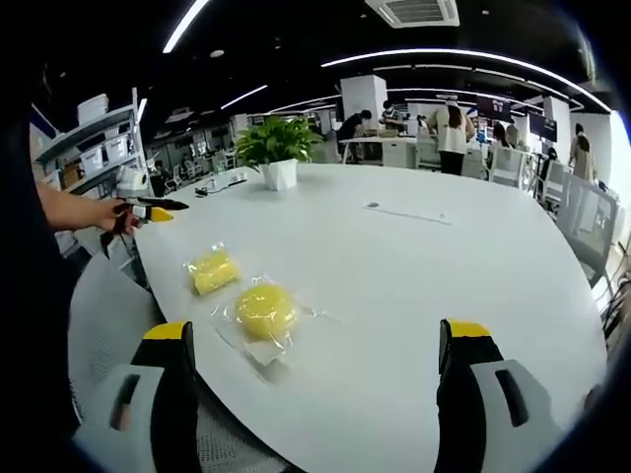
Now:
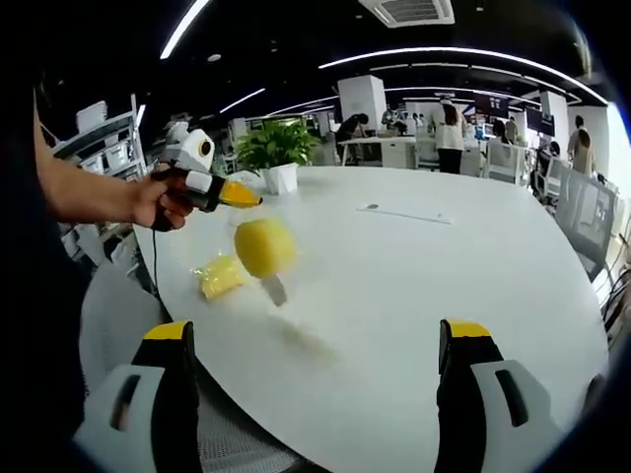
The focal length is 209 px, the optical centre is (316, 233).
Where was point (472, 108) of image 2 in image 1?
[475, 111]
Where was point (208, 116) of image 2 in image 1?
[209, 112]
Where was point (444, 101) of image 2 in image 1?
[449, 102]
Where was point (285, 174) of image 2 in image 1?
[284, 171]
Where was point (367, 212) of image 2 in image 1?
[367, 210]
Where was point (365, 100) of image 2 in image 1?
[367, 99]
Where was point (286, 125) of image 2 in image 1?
[287, 121]
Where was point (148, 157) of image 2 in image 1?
[148, 151]
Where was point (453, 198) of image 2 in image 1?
[454, 199]
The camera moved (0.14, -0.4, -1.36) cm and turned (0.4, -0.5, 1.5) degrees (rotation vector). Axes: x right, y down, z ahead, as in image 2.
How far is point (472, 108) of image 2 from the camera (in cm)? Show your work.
Match in image 1: (475, 111)
Lens distortion: too large to triangulate
Depth by eye ≈ 389.1 cm
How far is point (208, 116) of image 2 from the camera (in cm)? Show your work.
Match in image 1: (209, 112)
Lens distortion: too large to triangulate
Depth by eye ≈ 486.5 cm
